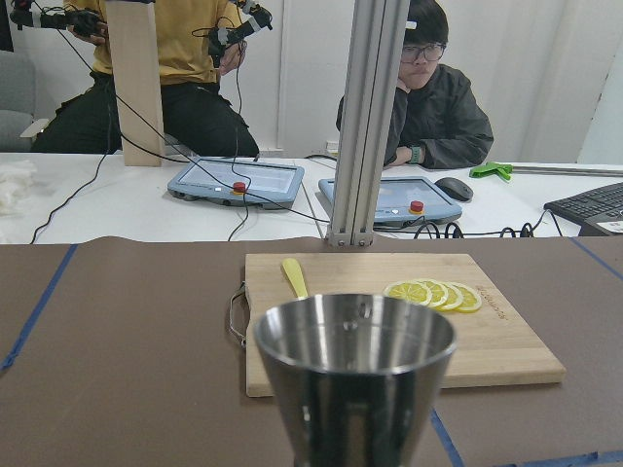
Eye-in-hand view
> Depth of the point at [100, 355] from the viewer?
(A) 0.46 m (B) 0.32 m
(A)
> Please give distance of the point at [100, 355] from the point at [327, 346].
(A) 0.15 m (B) 0.22 m (C) 0.34 m
(C)
> Give the depth of the point at [509, 172] relative to the camera.
(A) 0.84 m (B) 1.35 m
(B)
